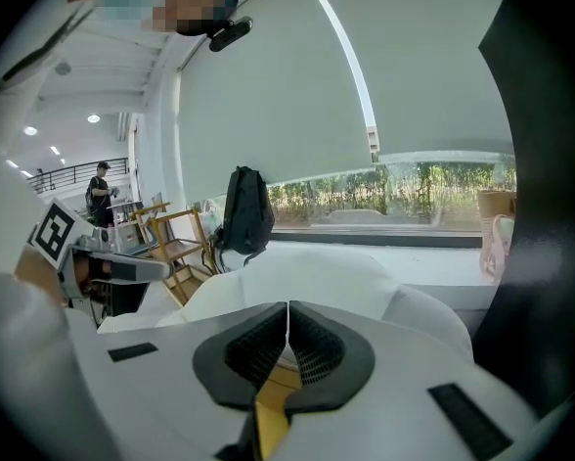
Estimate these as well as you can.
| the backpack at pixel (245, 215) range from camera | 783 mm |
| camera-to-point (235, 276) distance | 510 mm |
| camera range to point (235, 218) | 823 mm |
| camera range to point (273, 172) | 771 mm |
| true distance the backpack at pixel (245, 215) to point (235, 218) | 88 mm |
